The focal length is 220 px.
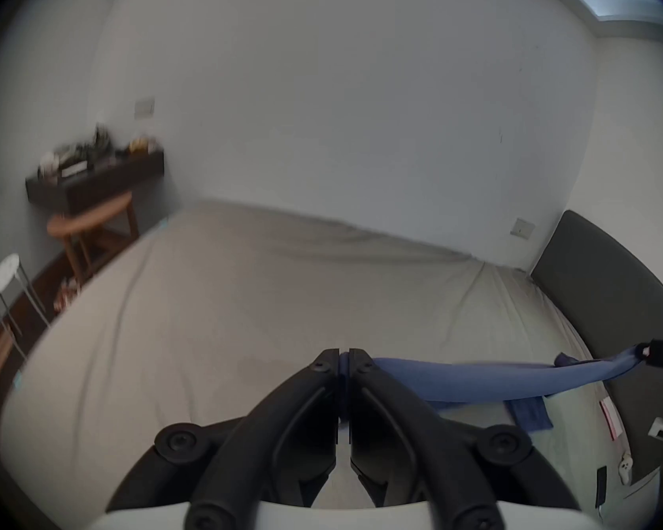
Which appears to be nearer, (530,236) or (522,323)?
(522,323)

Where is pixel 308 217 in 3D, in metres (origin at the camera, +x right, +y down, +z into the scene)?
(-0.105, -0.216, 1.014)

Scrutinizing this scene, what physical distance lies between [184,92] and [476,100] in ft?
4.405

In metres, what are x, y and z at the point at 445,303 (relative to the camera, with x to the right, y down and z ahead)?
(0.384, 0.135, 0.693)

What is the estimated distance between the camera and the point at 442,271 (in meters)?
0.864

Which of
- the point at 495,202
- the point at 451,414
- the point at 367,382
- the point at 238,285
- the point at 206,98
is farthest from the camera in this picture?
the point at 495,202

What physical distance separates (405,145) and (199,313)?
36.79 inches

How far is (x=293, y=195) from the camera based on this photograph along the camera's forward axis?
97.8 centimetres

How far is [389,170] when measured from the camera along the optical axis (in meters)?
0.876

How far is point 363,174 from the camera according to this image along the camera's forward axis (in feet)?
2.947

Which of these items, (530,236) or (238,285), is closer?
(238,285)

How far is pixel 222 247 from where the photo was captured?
708mm

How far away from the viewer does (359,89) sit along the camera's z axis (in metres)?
0.700

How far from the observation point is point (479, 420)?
35.4 cm

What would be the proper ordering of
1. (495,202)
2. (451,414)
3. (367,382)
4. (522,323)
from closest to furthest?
(367,382), (451,414), (522,323), (495,202)

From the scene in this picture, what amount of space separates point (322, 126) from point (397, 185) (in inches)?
16.16

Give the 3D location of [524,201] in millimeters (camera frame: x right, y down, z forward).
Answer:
(1004, -323, 847)

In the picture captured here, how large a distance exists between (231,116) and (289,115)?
270 millimetres

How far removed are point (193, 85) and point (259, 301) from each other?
3.425 feet

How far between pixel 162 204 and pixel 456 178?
1571 millimetres

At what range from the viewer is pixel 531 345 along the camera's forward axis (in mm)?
563

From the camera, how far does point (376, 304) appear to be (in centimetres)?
63.5

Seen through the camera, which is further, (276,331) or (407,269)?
(407,269)
